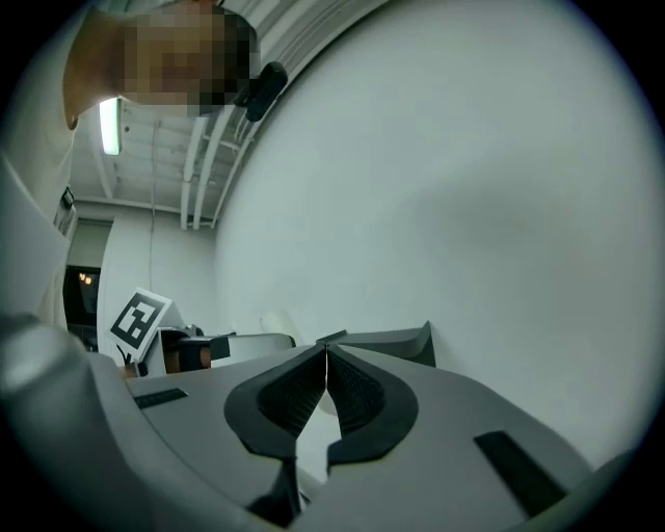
Distance of the holder at pixel 387,340 from the lens? Reply in plain English.
The holder at pixel 387,340 sits about 183 mm away.
How much distance separates the camera from pixel 466,251? Reply in plain English.
187 mm from the camera.
What's the depth of pixel 431,191 in this frame? Reply in plain English.
Pixel 431,191 sits about 224 mm away.
